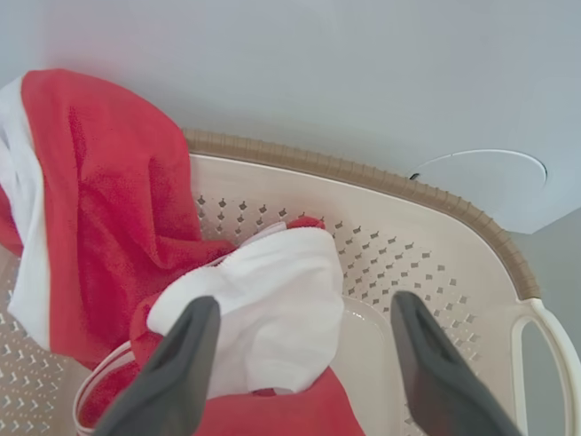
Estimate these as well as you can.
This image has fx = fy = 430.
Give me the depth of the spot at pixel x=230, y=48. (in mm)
About 236 mm

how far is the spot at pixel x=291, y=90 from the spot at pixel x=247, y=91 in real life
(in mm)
About 26 mm

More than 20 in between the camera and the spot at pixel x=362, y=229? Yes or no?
No

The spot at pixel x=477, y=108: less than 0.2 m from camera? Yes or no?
No

